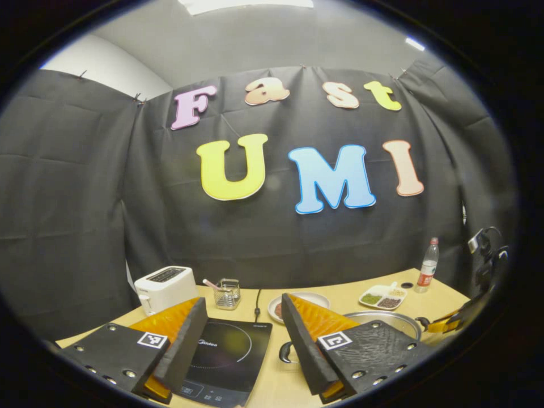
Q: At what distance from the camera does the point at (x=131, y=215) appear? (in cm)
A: The depth is 79.6 centimeters.
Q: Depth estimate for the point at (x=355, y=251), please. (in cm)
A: 74.5 centimeters, roughly.
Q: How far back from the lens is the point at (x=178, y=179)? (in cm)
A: Looks like 80.9 centimeters.
